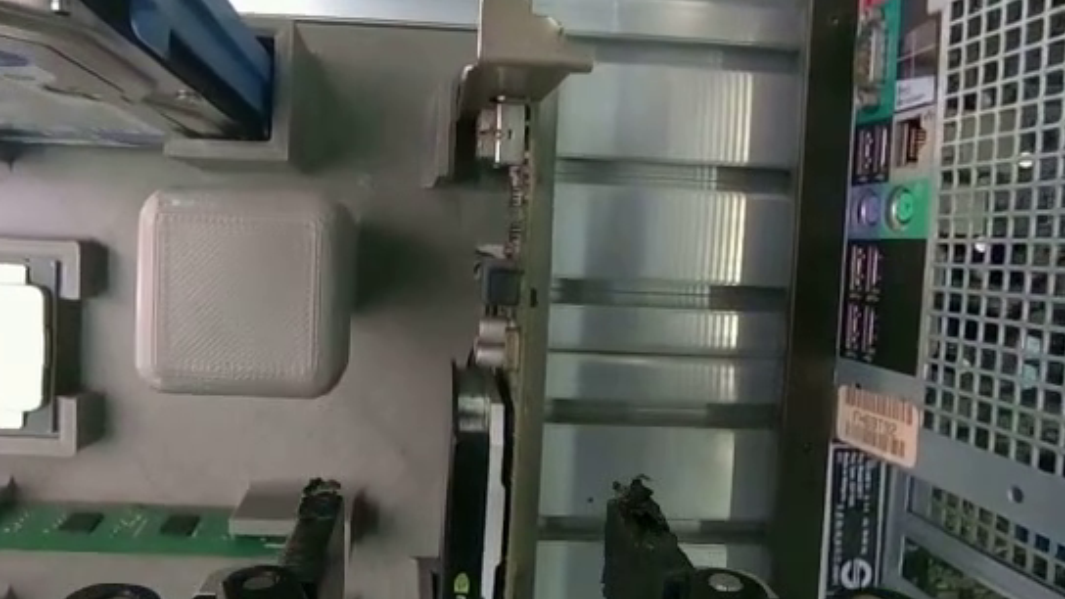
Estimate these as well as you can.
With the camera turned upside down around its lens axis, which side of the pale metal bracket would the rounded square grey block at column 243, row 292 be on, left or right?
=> Right
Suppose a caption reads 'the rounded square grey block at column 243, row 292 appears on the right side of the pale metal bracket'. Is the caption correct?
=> No
